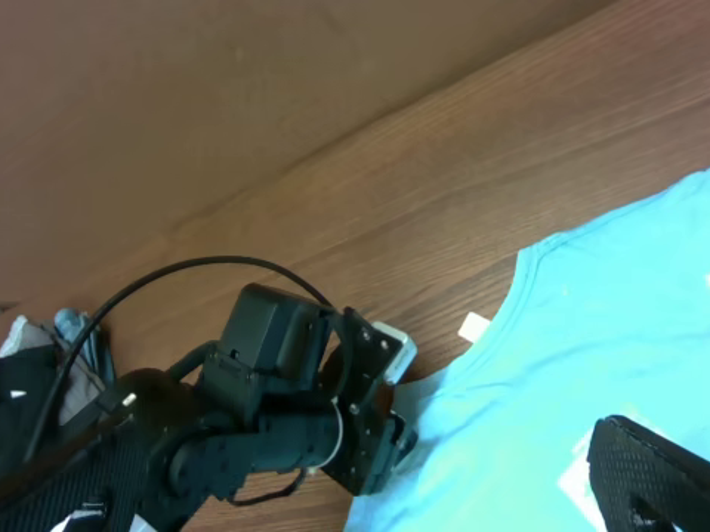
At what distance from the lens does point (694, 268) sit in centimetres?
39.9

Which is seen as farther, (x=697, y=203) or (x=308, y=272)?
(x=308, y=272)

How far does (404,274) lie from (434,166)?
5.45 inches

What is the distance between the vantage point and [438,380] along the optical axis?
1.564 feet

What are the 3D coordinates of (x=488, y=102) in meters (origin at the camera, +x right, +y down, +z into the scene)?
(0.160, -0.195, 0.566)

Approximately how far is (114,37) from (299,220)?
293 mm

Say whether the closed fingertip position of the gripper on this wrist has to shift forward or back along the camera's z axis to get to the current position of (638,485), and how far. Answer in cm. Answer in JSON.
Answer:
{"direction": "back", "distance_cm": 1.7}

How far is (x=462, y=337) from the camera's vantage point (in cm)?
48.1

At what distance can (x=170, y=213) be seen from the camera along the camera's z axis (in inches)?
29.45

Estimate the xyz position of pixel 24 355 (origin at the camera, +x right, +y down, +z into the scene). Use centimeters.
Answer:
(-44.9, 12.2, 66.0)

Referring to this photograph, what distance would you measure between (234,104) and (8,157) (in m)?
0.274

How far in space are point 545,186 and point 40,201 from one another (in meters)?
0.646

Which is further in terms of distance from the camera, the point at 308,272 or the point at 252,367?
the point at 308,272

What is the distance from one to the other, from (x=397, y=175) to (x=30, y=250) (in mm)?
595

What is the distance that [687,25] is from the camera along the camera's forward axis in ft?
1.568

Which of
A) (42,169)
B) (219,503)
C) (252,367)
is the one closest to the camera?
(252,367)

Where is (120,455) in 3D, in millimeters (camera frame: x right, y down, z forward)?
(-42, 34, 87)

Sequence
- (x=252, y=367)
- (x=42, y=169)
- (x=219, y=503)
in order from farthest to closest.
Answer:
(x=42, y=169) → (x=219, y=503) → (x=252, y=367)

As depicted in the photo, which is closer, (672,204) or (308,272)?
(672,204)

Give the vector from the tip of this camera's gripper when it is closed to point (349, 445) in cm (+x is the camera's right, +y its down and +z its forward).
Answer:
(-0.6, 10.8, 28.5)

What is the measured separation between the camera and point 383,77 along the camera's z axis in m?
0.582

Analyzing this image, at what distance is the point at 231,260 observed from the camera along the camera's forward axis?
67.0 centimetres

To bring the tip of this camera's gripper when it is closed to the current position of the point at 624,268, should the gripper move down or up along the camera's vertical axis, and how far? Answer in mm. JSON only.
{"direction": "up", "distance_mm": 32}

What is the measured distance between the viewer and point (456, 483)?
0.434 m

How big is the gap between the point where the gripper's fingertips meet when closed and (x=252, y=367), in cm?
21.3

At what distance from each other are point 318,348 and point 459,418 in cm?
20.2

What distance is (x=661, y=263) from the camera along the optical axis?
41.4 centimetres
